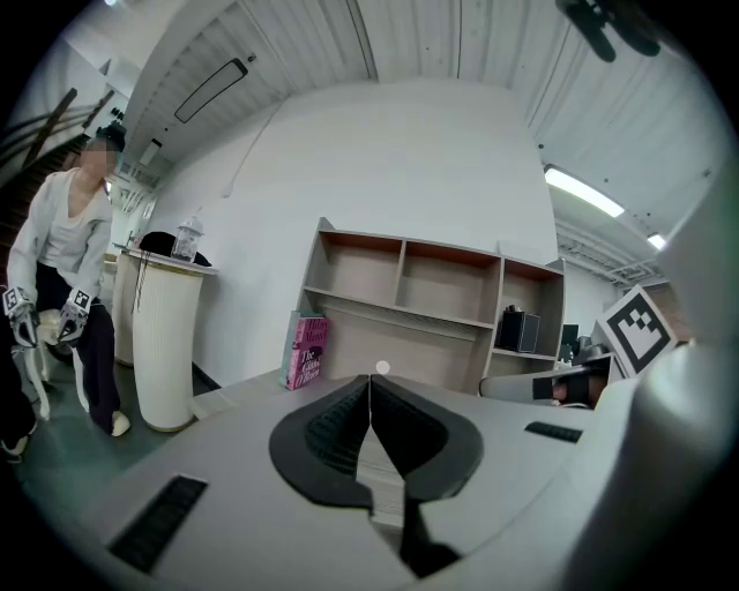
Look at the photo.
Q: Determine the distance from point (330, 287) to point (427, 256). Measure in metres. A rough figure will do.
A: 0.39 m
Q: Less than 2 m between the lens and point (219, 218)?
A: yes
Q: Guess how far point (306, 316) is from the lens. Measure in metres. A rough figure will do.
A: 0.55 m
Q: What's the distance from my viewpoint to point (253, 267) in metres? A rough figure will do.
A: 0.81 m
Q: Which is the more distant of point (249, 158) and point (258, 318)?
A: point (249, 158)
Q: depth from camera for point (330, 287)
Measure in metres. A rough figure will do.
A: 0.69 m
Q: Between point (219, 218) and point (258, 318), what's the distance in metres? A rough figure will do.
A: 0.83 m
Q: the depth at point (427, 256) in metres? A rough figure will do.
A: 0.60 m
